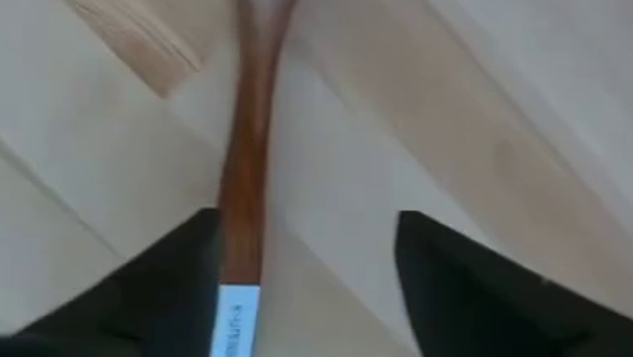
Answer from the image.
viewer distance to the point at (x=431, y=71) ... 0.168 m
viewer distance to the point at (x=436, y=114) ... 0.171 m
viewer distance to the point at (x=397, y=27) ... 0.164 m
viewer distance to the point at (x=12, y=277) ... 0.159 m
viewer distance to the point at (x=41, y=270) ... 0.160 m
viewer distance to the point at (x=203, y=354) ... 0.088 m
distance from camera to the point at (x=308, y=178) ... 0.168 m
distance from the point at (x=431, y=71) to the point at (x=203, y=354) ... 0.114 m
